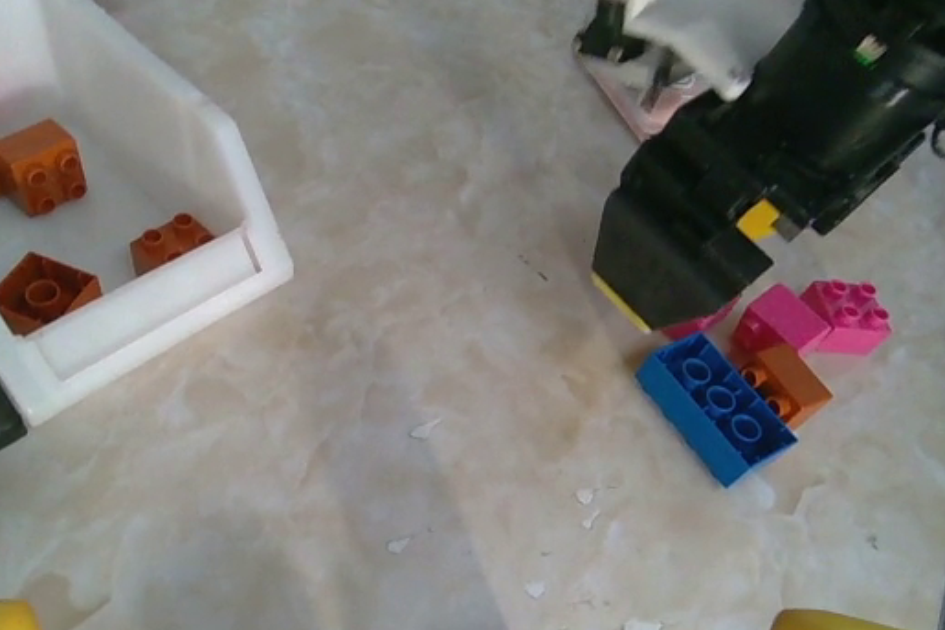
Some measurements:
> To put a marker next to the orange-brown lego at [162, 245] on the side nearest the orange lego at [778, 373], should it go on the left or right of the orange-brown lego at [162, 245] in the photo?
Right.
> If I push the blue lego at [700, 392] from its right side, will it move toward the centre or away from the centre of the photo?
Toward the centre.
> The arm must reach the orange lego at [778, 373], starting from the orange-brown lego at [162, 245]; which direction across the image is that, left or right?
Right.
